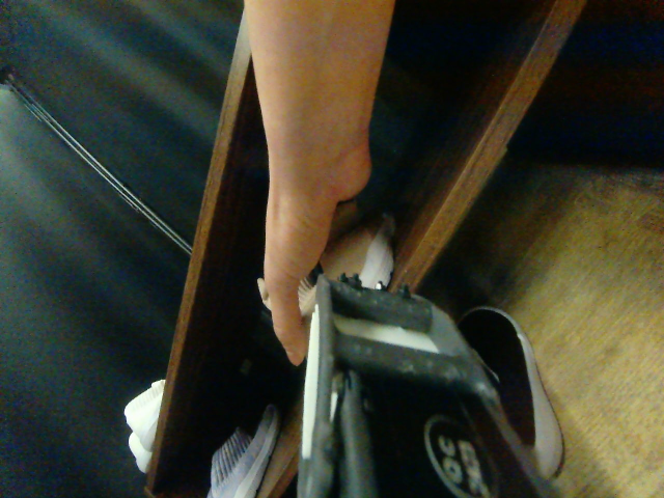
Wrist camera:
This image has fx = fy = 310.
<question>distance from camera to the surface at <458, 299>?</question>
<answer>about 0.310m</answer>
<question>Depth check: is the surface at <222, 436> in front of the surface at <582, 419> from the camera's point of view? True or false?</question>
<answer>false</answer>
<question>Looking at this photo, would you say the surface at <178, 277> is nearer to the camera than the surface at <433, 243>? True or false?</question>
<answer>false</answer>
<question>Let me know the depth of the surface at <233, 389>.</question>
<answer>about 0.388m</answer>
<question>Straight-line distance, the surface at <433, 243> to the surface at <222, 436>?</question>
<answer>about 0.357m</answer>
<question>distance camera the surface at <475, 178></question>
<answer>about 0.148m</answer>
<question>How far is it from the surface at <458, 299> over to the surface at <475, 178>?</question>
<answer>about 0.201m</answer>
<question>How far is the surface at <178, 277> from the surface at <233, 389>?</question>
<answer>about 0.283m</answer>
